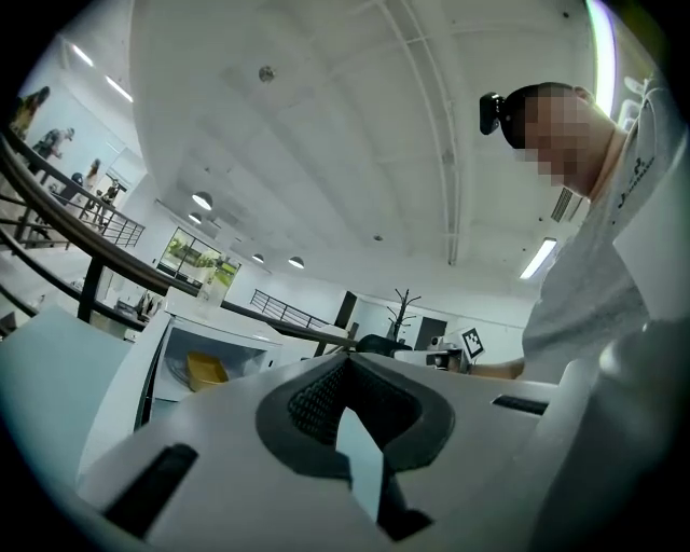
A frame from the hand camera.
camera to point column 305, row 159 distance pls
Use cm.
~280.8 cm
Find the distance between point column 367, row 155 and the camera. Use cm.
~237.4 cm
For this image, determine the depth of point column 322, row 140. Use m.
~2.337 m
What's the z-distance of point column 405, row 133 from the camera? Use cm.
~176.9 cm
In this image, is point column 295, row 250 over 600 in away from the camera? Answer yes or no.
no
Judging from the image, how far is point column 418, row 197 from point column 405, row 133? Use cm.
~123.7 cm
